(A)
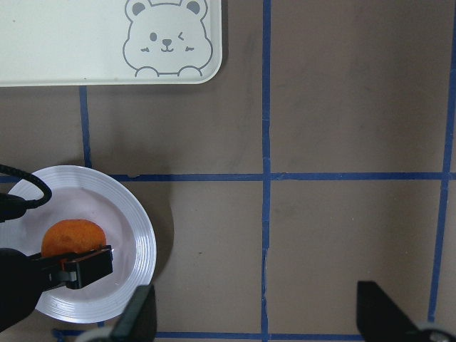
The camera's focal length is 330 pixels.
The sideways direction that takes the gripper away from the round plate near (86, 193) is right.
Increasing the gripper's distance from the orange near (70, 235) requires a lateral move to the right.
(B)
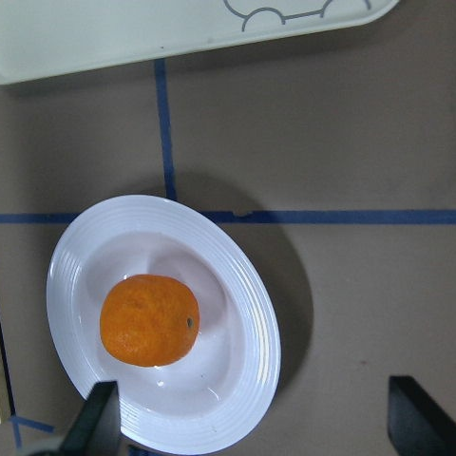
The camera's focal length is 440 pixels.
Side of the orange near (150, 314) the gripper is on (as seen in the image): right
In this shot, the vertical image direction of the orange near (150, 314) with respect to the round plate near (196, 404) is up.
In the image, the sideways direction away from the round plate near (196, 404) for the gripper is right.
